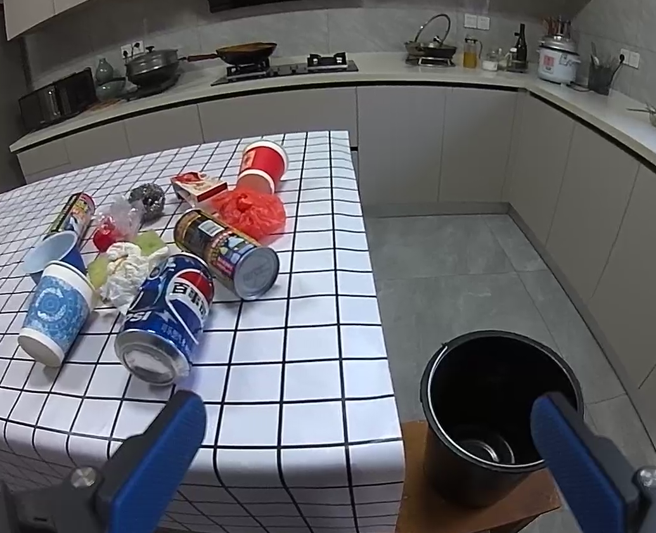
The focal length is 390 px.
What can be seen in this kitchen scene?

Cans, paper cups, a red plastic bag, a bin, pans, a stove and cabinets.

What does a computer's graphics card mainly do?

It processes and produces the images shown on the screen.

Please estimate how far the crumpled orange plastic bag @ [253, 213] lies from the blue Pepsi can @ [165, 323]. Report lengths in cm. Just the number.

19.8

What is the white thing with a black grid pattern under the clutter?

It is a checked tablecloth.

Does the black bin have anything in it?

No, the black bin looks empty.

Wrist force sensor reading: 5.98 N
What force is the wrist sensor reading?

5.98 N

